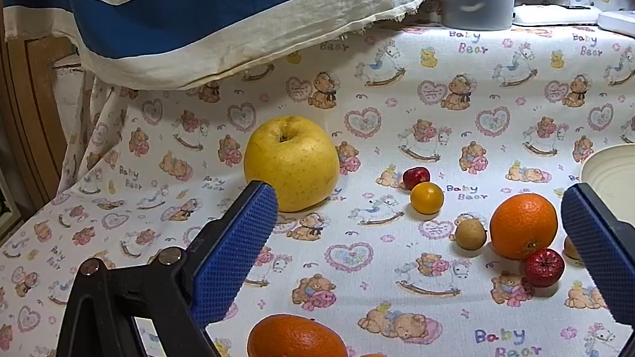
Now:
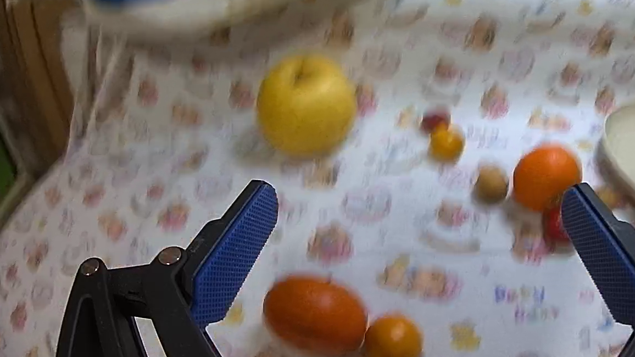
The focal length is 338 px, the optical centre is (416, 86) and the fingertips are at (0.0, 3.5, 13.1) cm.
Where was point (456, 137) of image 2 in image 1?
[436, 189]
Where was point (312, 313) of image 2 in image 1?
[294, 350]
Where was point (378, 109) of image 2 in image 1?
[360, 169]
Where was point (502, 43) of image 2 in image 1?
[478, 100]
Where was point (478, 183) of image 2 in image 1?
[457, 233]
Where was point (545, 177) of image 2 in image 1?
[521, 223]
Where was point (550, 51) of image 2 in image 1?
[526, 105]
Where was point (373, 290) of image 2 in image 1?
[355, 335]
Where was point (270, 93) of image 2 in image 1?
[257, 148]
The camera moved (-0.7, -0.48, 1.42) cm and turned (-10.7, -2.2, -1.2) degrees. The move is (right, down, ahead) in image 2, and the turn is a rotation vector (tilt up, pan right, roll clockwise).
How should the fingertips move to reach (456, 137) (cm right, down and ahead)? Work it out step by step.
In image 1: (436, 189)
Lens distortion: too large to triangulate
Estimated depth ≈ 27.2 cm
Right of the camera = (x - centre x) · depth / focal length = (456 - 416) · 27.2 / 338 = 3.2 cm
Down from the camera = (y - centre y) · depth / focal length = (137 - 86) · 27.2 / 338 = 4.1 cm
Offset = (right, down, depth) - fingertips = (3.2, 4.1, 27.2) - (0.0, 3.5, 13.1) = (3.2, 0.6, 14.1) cm
If I closed now, would that point be between the fingertips? no
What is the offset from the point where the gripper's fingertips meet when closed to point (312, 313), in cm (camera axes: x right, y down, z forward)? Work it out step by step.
In image 1: (294, 350)
Lens distortion: too large to triangulate
Estimated depth ≈ 11.6 cm
Right of the camera ≈ -4.5 cm
Down from the camera ≈ 9.8 cm
Offset = (right, down, depth) - fingertips = (-4.5, 9.8, 11.6) - (0.0, 3.5, 13.1) = (-4.5, 6.3, -1.5) cm
If I closed now, would that point be between the fingertips? no
